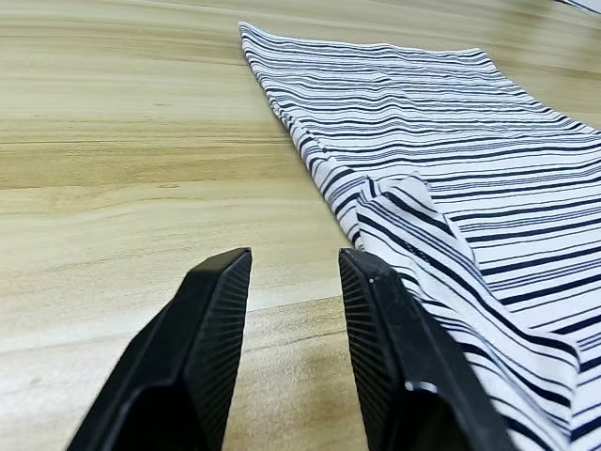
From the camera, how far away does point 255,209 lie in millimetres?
158

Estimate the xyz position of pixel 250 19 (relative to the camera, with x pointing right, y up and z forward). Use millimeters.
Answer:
(-56, 239, 306)

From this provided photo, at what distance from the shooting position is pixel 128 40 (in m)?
0.238

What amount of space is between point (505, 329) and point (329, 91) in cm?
21.4

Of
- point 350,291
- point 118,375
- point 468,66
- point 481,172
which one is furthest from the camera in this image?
point 468,66

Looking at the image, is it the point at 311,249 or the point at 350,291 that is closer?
the point at 350,291

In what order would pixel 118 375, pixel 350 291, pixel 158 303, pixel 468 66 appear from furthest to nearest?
pixel 468 66 → pixel 158 303 → pixel 350 291 → pixel 118 375

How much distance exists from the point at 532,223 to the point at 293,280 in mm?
165

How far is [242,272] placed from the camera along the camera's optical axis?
0.296 feet

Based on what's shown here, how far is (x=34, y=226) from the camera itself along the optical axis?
129mm

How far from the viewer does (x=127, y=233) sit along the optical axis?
0.136 m

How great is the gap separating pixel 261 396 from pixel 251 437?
13mm

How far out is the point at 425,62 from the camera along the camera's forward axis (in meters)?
0.319

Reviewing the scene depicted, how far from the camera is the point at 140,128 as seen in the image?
0.181 metres

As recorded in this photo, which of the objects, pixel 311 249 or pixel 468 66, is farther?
pixel 468 66

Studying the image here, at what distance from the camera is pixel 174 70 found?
224 mm

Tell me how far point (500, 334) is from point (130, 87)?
0.272m

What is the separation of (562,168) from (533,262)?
13.1 centimetres

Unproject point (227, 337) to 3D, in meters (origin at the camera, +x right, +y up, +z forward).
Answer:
(-0.019, -0.024, 0.072)

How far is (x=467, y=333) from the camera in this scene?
12.4 centimetres

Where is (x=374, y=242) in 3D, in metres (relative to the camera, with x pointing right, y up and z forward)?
(0.038, -0.001, 0.150)

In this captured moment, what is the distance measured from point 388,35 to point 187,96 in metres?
0.278

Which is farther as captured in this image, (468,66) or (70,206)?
(468,66)
